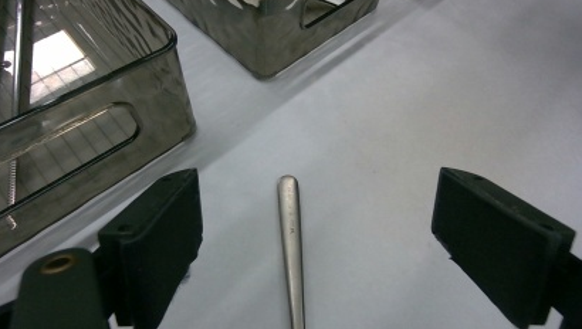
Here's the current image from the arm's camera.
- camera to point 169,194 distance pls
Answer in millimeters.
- It's roughly 80 millimeters from the lens.
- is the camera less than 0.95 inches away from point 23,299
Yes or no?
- No.
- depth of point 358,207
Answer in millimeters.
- Its depth is about 195 millimeters.
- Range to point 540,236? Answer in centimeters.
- Maybe 6.3 centimeters.
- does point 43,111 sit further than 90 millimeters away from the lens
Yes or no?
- Yes.
